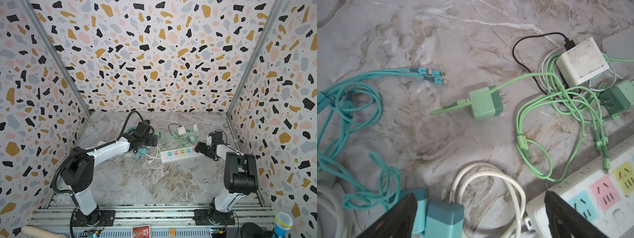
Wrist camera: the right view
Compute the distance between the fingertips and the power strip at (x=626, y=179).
About 226 mm.

